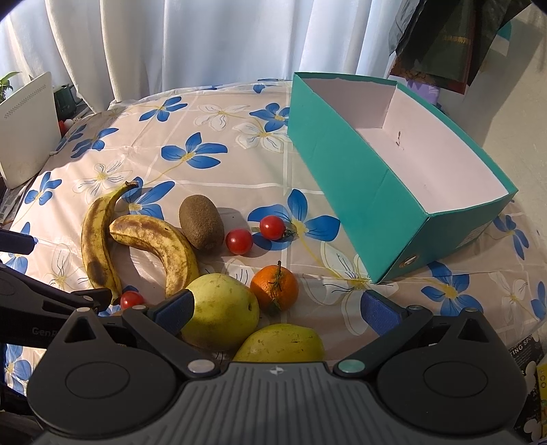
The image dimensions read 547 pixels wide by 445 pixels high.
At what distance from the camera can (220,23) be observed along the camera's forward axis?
438 mm

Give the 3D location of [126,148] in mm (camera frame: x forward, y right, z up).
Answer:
(371, -260, 142)

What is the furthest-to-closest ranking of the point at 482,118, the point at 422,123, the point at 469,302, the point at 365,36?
the point at 365,36 > the point at 482,118 > the point at 422,123 > the point at 469,302

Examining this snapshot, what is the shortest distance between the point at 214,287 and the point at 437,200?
347 millimetres

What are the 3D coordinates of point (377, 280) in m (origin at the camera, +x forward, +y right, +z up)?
(0.244, 0.103, -0.051)

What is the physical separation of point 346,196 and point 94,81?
2.174ft

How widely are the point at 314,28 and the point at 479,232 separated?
0.57m

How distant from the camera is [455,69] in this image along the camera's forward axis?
0.29 meters

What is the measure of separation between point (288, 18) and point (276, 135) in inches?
13.73

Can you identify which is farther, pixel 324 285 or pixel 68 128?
pixel 68 128

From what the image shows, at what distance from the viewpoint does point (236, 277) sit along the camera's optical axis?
9.75 inches

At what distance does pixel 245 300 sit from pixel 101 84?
67.0 cm

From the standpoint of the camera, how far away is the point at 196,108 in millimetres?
458

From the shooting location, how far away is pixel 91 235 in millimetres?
229

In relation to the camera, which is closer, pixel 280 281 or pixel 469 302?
pixel 280 281

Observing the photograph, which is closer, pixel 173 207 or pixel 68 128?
pixel 173 207

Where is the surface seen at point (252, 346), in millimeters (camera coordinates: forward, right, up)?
(162, -16, -79)

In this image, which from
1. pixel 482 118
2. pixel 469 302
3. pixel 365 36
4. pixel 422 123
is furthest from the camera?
pixel 365 36

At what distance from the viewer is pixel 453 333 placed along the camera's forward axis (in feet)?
0.20

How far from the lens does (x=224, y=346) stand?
0.17 meters

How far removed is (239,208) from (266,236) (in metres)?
0.06

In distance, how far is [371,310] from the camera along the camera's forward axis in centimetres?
11.5

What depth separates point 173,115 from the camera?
44.0cm
